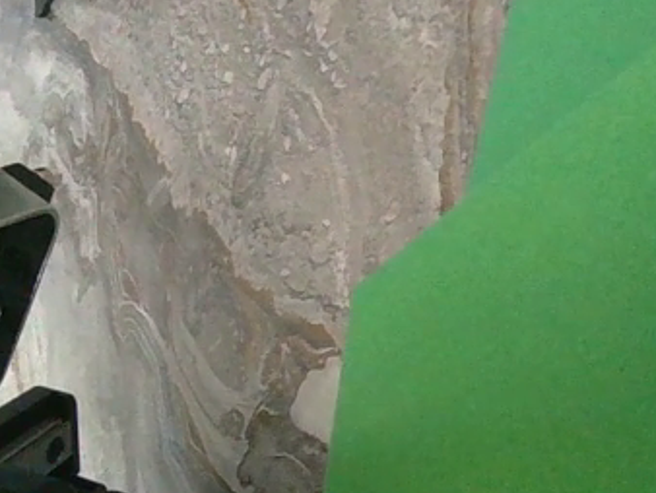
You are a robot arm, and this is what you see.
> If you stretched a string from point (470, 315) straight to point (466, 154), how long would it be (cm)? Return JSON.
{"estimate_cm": 4.6}
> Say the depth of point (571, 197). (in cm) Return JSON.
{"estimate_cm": 6.8}
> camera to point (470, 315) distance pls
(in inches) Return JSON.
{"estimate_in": 3.0}
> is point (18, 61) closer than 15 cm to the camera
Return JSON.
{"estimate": false}
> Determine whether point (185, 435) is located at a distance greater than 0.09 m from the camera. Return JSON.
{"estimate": true}
